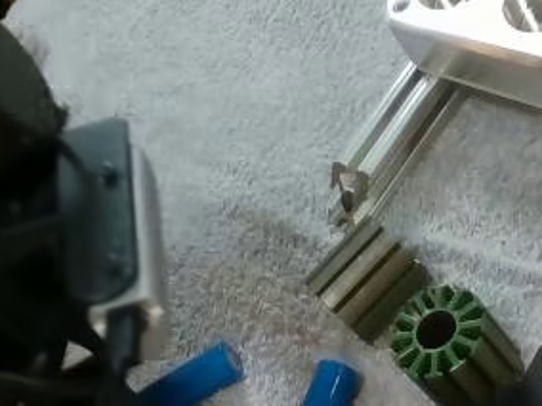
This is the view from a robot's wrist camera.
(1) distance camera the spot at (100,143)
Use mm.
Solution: approximately 427mm
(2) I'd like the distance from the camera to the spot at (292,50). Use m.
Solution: approximately 0.640m
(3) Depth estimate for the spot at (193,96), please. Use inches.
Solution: approximately 26.2in
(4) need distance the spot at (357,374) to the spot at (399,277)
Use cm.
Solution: approximately 4.8cm
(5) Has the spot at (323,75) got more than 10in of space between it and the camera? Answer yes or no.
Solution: yes
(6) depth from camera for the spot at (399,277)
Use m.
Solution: approximately 0.479m
